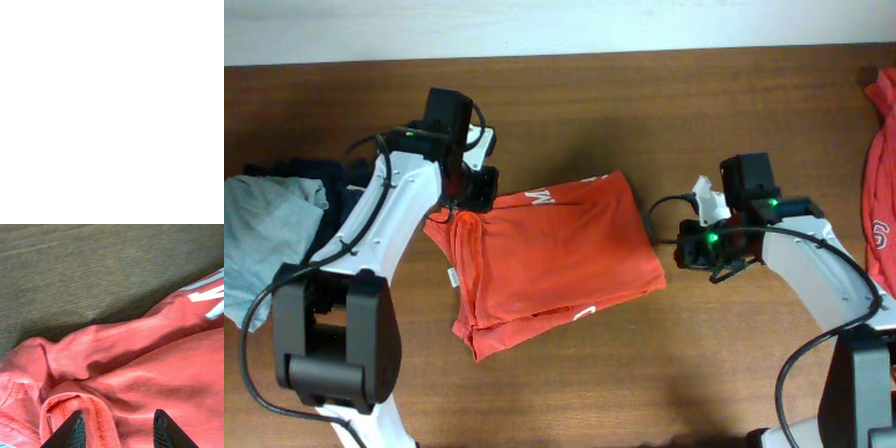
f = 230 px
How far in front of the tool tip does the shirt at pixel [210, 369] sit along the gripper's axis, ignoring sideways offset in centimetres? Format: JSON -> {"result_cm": 7.0}
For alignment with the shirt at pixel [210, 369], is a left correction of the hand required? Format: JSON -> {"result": false}
